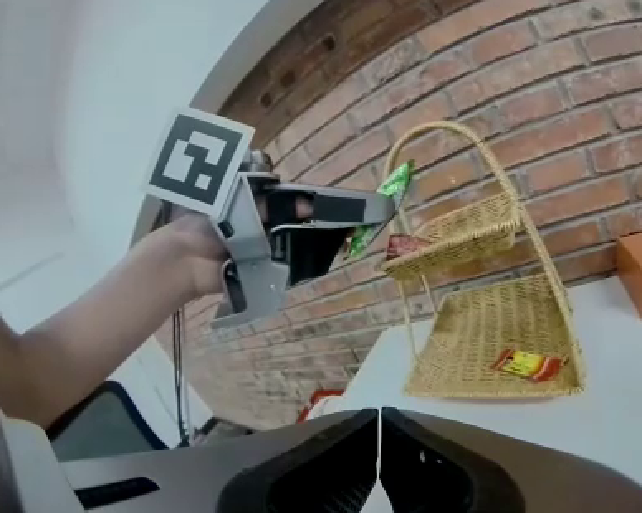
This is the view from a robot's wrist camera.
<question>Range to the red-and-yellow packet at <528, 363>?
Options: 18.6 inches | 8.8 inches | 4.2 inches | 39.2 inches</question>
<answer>8.8 inches</answer>
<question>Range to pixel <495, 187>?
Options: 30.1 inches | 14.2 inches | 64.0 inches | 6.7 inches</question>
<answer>14.2 inches</answer>
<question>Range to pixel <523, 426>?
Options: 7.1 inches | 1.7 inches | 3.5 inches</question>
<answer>7.1 inches</answer>
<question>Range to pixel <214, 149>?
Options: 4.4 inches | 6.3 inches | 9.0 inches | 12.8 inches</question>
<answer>6.3 inches</answer>
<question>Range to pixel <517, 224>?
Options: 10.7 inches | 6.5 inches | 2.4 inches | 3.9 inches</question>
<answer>6.5 inches</answer>
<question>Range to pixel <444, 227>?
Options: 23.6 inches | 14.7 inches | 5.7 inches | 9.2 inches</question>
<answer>14.7 inches</answer>
